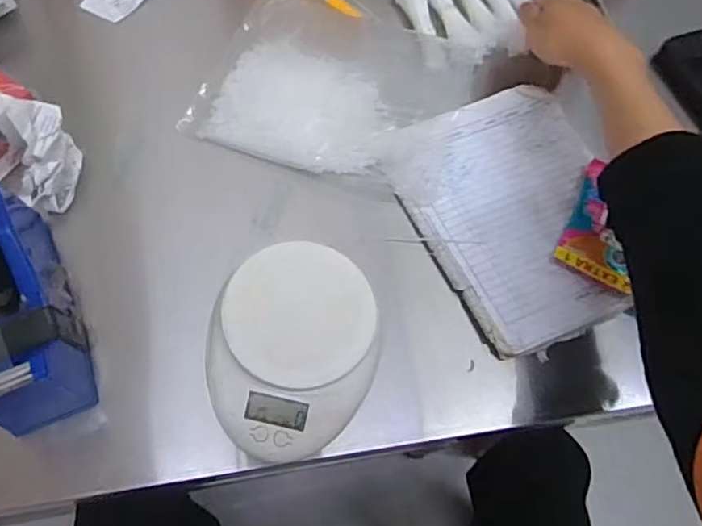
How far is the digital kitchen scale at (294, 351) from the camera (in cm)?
41.3
